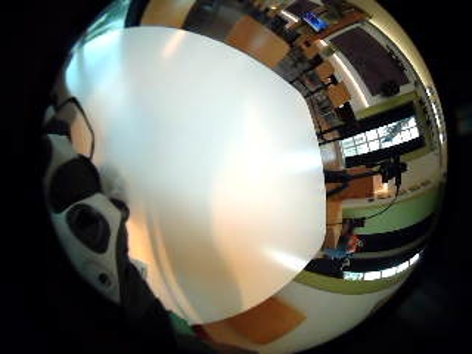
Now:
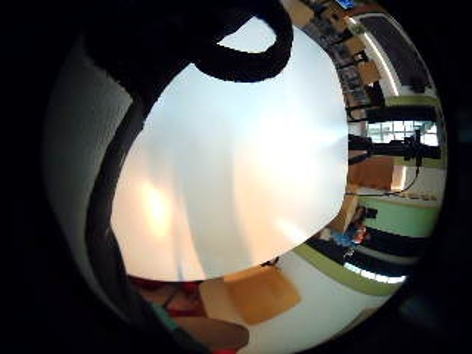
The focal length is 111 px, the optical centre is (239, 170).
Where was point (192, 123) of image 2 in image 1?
[175, 217]
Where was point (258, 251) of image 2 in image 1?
[248, 296]
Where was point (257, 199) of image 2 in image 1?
[241, 264]
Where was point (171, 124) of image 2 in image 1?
[157, 219]
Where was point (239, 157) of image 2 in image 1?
[221, 237]
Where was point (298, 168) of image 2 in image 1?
[277, 228]
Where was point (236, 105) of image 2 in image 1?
[214, 192]
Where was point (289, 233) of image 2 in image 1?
[275, 279]
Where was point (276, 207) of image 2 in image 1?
[259, 265]
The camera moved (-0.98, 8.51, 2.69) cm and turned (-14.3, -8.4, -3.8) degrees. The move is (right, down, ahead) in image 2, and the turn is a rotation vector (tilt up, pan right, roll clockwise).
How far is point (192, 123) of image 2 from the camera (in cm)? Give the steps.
Match in image 1: (175, 217)
Lens distortion: too large to triangulate
Depth by eye ≈ 13.1 cm
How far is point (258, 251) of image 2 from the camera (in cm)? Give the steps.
Match in image 1: (248, 296)
Lens distortion: too large to triangulate
Depth by eye ≈ 19.9 cm
